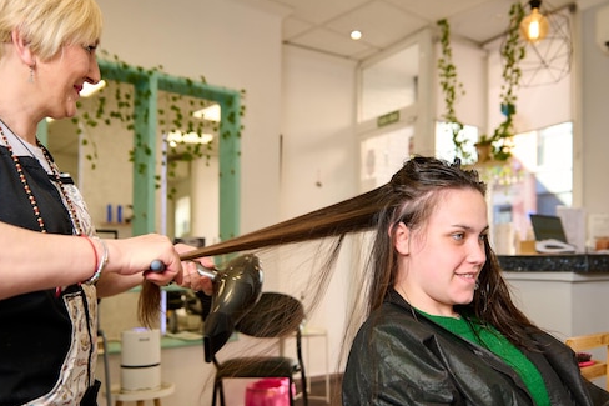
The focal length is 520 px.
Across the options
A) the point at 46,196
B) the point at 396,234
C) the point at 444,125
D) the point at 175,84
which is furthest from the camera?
the point at 444,125

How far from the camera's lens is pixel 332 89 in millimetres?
5394

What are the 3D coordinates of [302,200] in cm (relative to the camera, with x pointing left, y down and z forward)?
(2, -2, 511)

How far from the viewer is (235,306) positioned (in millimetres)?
1069

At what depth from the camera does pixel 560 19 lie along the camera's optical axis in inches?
179

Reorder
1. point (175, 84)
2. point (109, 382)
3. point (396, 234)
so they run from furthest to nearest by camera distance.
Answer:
point (175, 84)
point (109, 382)
point (396, 234)

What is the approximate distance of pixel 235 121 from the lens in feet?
13.2

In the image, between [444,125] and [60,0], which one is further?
[444,125]

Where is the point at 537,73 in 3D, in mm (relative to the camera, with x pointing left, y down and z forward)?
(-2132, -1186, 4856)

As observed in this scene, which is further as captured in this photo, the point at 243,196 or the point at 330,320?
the point at 330,320

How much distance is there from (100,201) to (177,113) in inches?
80.6

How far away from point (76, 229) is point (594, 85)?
4330 mm

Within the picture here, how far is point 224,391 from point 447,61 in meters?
3.44

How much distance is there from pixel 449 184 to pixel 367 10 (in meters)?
3.47

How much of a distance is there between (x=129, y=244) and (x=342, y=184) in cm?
472

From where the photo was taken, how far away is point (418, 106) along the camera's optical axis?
4.90 m

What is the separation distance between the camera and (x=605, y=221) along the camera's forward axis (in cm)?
369

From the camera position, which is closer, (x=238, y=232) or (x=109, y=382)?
(x=109, y=382)

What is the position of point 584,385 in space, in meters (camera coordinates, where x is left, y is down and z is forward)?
(-0.70, 0.45, 1.29)

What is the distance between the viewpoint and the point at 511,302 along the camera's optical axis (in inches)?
57.4

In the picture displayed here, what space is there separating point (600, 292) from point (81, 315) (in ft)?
8.78

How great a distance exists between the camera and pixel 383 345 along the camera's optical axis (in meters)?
1.14

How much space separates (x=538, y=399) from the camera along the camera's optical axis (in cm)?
121
